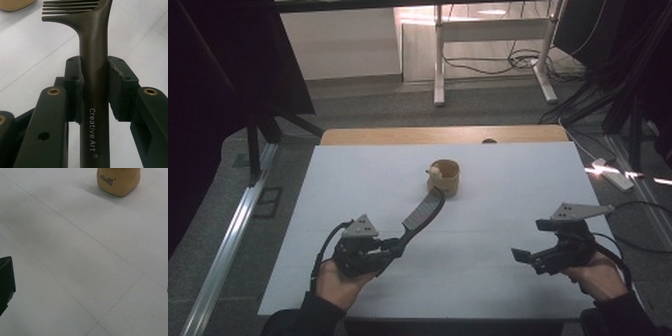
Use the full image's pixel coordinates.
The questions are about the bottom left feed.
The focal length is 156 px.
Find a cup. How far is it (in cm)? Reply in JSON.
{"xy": [118, 180], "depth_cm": 27.8}
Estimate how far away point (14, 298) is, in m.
0.23
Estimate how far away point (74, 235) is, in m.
0.28
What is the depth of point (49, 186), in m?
0.38
